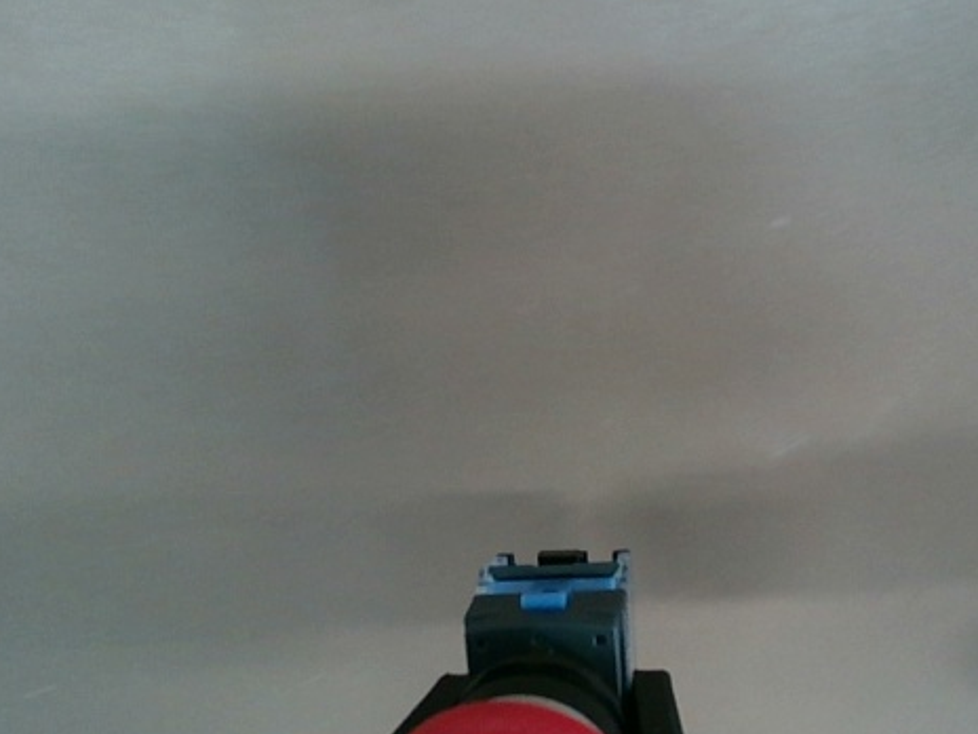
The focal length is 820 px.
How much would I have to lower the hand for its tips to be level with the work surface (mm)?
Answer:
approximately 54 millimetres
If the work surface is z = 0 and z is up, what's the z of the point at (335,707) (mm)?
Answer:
approximately 0 millimetres
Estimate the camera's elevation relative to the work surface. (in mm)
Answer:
approximately 178 millimetres
